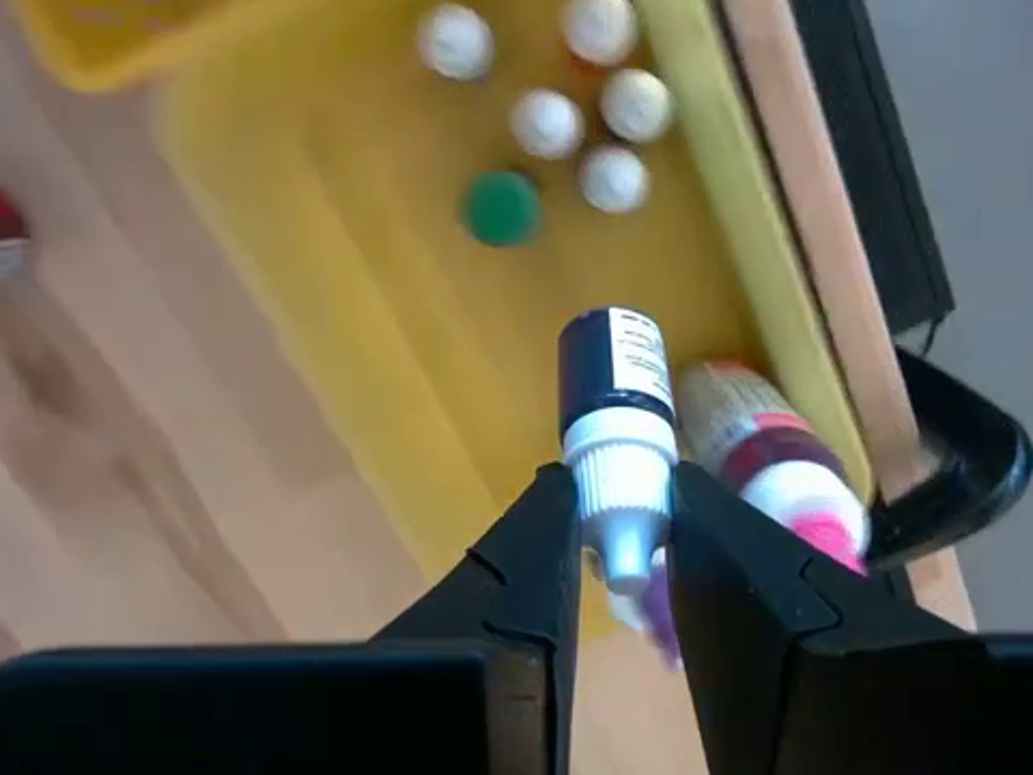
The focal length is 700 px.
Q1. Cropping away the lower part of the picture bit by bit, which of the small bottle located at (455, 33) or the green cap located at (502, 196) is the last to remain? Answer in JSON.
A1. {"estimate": "the small bottle"}

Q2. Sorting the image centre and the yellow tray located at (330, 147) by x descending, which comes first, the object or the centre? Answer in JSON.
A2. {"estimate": "the centre"}

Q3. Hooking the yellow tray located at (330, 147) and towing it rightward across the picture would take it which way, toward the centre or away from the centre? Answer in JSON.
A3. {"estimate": "toward the centre"}

